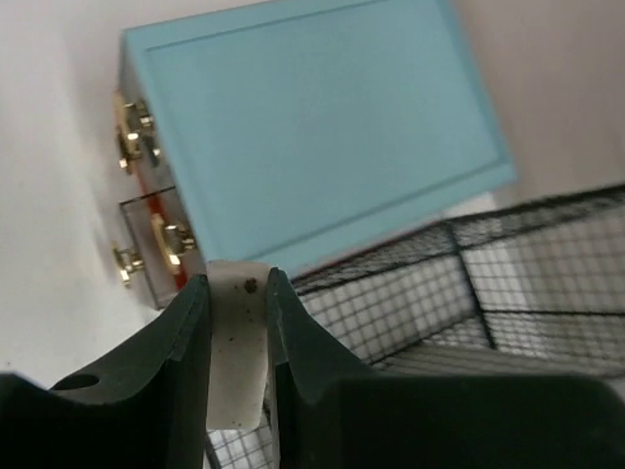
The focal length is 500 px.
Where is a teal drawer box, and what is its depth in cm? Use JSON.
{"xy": [308, 126], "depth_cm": 31.0}
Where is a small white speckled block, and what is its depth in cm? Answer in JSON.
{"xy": [235, 348], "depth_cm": 14.4}
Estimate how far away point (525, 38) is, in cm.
46.4
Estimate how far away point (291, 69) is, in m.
0.311
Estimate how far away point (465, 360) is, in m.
0.398
